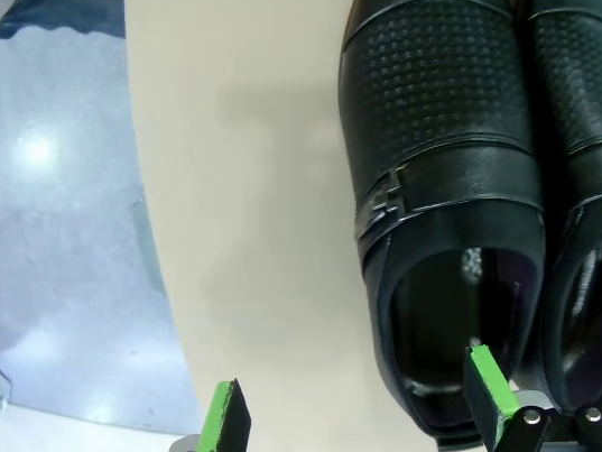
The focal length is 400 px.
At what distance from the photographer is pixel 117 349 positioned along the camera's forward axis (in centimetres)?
137.3

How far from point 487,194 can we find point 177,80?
182 millimetres

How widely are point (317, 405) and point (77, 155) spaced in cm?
121.7

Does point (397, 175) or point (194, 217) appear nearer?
point (397, 175)

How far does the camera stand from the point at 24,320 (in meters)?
1.412

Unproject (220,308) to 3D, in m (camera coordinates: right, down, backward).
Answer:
(-0.054, 0.055, -0.263)

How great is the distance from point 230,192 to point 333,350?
12.4 cm

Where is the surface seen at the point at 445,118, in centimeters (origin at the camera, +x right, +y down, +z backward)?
(5.6, -4.3, -15.0)

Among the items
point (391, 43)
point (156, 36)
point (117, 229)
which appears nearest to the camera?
point (391, 43)

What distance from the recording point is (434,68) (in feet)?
0.514

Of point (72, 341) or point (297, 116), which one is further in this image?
point (72, 341)

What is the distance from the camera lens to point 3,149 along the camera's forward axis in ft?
3.931

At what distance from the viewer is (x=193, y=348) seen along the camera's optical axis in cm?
27.6

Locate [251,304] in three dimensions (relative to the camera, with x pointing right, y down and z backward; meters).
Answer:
(-0.033, 0.051, -0.259)

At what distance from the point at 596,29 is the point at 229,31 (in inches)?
7.80

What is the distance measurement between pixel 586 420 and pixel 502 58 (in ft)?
0.480

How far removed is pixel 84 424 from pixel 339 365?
72.08 inches

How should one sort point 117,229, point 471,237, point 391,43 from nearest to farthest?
point 471,237
point 391,43
point 117,229

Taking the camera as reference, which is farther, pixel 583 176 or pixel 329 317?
pixel 329 317

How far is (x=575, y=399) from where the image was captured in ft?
0.585

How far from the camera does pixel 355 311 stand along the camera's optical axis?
25.1 centimetres

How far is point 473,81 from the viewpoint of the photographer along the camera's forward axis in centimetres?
15.0

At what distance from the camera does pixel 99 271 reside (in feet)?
4.227
